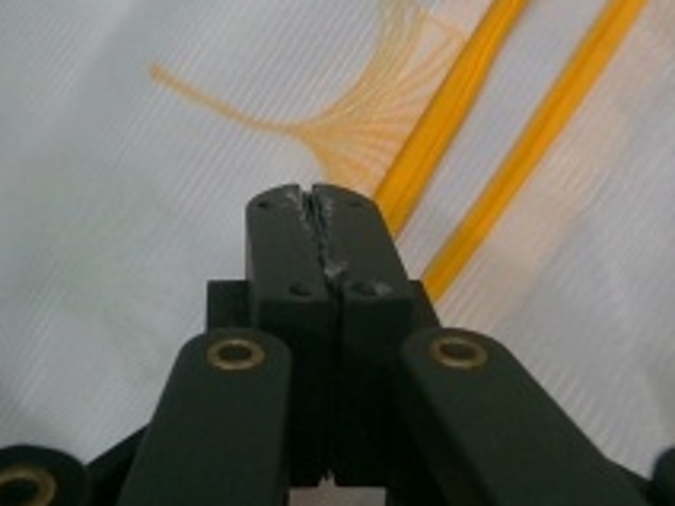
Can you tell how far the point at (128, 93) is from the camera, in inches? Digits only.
5.3
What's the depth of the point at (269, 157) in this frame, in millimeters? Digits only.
125
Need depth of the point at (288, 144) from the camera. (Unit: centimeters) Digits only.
12.6
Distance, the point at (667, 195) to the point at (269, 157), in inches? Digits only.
2.6
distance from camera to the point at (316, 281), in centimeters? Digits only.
8.0
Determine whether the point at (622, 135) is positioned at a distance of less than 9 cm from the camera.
no
